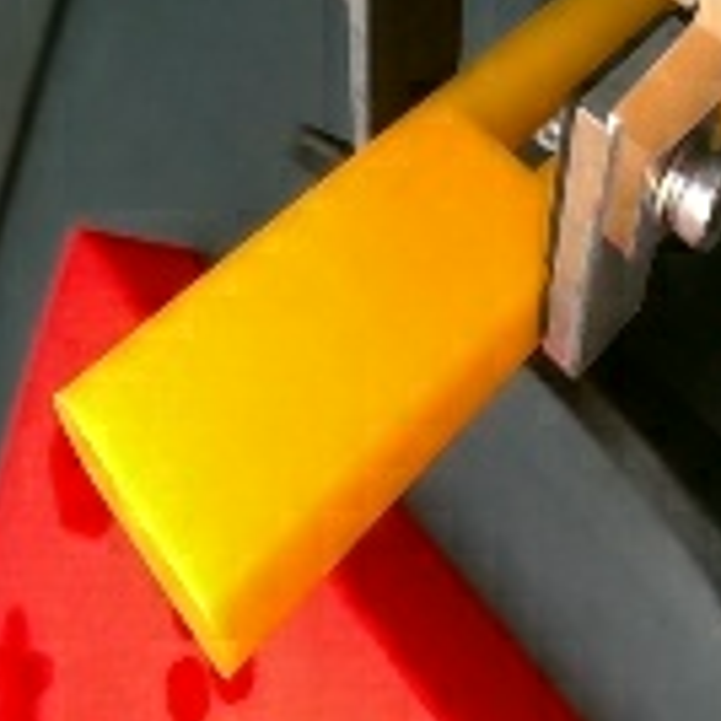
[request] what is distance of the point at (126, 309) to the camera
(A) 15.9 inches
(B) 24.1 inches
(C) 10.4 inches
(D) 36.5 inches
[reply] C
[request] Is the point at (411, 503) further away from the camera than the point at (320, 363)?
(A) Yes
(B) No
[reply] A
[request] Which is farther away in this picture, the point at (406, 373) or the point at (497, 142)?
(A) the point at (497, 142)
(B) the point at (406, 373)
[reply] A
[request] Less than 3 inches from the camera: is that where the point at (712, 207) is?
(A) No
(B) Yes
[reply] A
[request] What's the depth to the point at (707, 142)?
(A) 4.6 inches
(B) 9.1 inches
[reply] A
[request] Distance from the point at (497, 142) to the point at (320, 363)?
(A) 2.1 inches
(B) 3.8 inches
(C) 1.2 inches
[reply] A
